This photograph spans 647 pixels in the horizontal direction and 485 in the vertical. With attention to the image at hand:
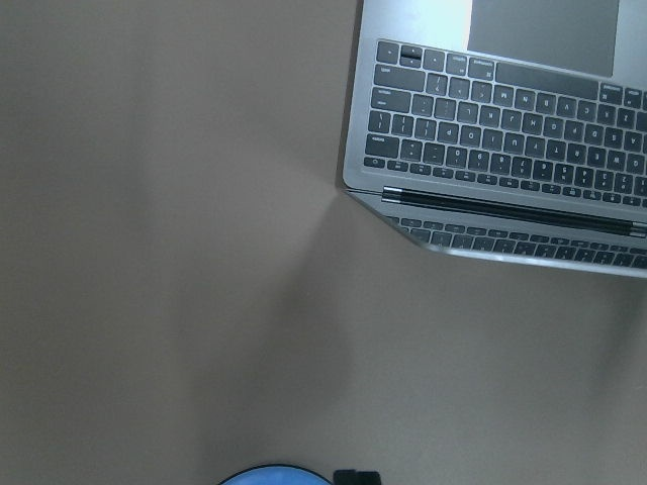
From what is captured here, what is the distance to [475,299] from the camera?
391 millimetres

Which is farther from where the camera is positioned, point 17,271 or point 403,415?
point 403,415

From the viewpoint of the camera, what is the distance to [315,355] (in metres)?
0.37

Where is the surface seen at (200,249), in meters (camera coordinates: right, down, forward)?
(-0.094, 0.003, 0.359)

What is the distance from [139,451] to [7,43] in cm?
31.6

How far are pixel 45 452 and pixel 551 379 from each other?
0.41 m

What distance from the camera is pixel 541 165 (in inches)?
15.34

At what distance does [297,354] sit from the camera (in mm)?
371

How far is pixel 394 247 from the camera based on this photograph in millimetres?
381

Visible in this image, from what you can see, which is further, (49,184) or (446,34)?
(446,34)

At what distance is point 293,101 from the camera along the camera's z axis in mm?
369

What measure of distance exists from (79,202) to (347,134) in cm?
20.7

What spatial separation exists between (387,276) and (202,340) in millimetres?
153

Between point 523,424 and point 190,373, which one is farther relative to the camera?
point 523,424

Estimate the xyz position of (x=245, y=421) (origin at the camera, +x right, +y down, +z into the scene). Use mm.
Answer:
(-61, 137, 365)

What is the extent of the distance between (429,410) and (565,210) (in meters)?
0.20

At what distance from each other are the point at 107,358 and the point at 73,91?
0.20m

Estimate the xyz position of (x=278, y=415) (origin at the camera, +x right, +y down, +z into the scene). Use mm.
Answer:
(-36, 134, 369)

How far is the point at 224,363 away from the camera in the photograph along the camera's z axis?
363 millimetres

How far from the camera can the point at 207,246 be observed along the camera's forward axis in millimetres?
360

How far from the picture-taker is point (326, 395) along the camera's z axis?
374 millimetres
